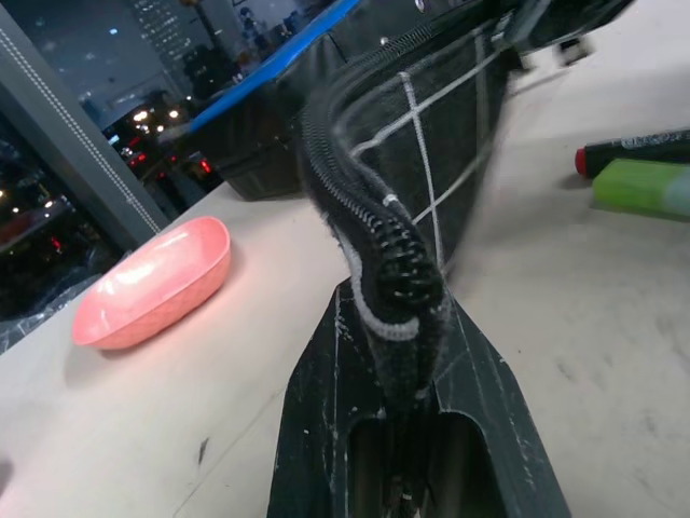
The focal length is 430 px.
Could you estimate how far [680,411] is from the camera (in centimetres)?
13.3

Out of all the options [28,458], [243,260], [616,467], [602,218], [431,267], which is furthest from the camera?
[243,260]

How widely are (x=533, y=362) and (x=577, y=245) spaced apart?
0.07 metres

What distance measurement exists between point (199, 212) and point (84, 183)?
1.016 feet

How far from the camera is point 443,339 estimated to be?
0.06 m

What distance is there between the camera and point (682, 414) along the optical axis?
13.2cm

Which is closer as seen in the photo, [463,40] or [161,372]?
[463,40]

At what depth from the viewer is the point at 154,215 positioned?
80.0 centimetres

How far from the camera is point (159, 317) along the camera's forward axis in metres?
0.33

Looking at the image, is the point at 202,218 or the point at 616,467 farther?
the point at 202,218

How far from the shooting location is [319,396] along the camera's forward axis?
0.206 feet

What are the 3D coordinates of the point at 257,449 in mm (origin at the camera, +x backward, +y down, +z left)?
(-203, 91, 42)

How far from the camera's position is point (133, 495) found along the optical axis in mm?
214

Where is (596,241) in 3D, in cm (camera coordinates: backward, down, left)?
(-20.9, -0.9, -12.5)

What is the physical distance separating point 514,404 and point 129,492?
0.755 ft

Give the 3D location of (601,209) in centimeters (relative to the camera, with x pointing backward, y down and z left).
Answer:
(-22.4, -2.7, -13.7)

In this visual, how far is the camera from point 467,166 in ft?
0.46

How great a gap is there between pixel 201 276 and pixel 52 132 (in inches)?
21.67

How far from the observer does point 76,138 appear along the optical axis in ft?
2.32

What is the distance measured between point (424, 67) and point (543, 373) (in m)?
0.12

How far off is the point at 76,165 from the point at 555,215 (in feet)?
2.48

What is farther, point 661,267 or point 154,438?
point 154,438

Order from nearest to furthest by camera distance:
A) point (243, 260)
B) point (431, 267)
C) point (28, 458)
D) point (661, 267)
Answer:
point (431, 267) < point (661, 267) < point (28, 458) < point (243, 260)
